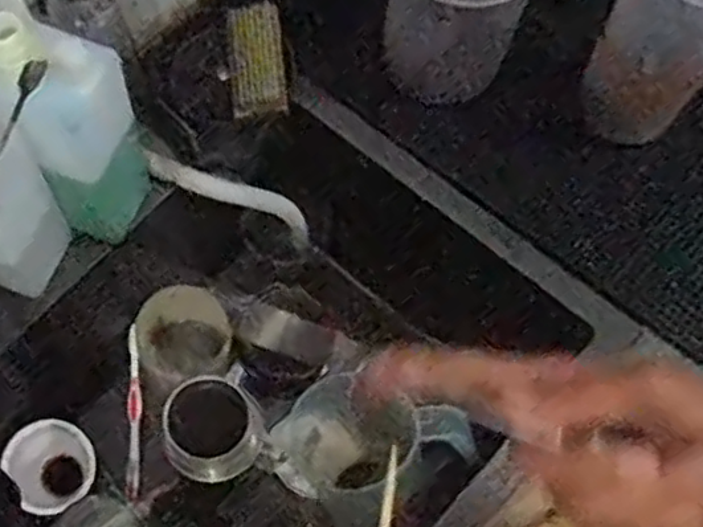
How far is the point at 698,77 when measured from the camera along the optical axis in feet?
2.35

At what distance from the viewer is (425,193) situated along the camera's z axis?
73.7 centimetres

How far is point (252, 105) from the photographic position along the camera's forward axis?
2.305ft

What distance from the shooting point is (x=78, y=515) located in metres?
0.79

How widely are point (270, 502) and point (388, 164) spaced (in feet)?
1.09

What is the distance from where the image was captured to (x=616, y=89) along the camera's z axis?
761mm

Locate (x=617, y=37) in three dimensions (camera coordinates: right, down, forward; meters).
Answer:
(0.212, -0.180, 0.740)

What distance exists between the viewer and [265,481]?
0.78 m

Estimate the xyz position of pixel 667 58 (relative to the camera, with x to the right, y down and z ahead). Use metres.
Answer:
(0.247, -0.158, 0.722)

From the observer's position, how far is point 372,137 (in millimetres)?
749

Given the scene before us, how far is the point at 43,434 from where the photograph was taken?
2.440 ft

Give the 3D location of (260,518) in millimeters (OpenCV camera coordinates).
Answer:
(-89, 246, 772)

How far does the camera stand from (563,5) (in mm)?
838
